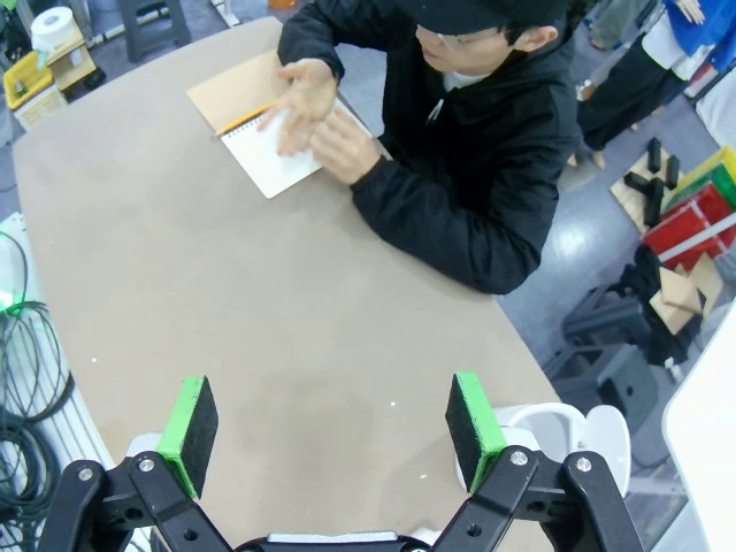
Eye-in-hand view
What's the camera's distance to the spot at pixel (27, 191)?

54.0 centimeters

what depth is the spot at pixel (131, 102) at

62.2 centimeters

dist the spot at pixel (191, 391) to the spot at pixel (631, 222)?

233.0 centimeters

